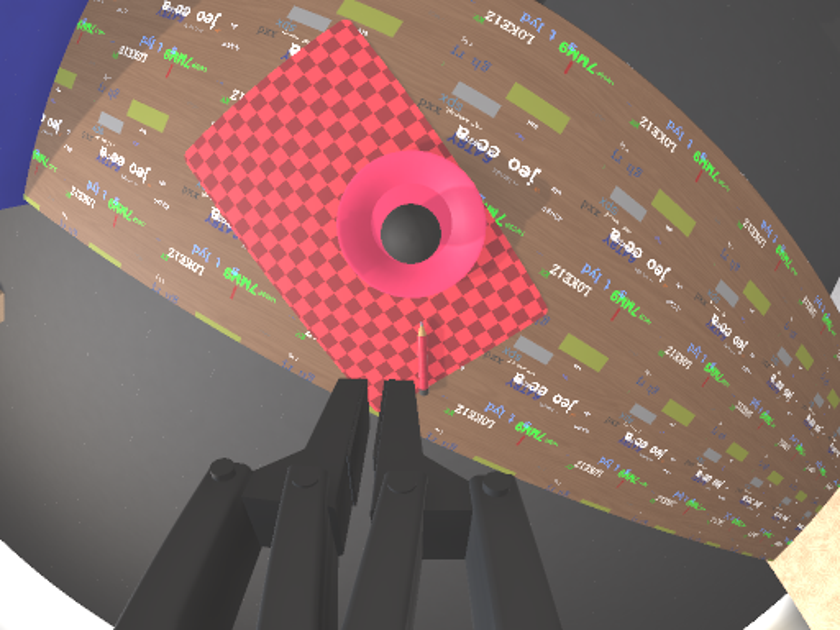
In the gripper's frame, the plate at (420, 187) sits relative to its pointing line, up or down, at 3.1 centimeters up.
Comparing the ball with the pen, the fingertips are nearer to the ball.
Distance from the claw tips to the point at (537, 251) is estimated at 35.1 centimeters.
From the hand's current position, the plate is to the right.
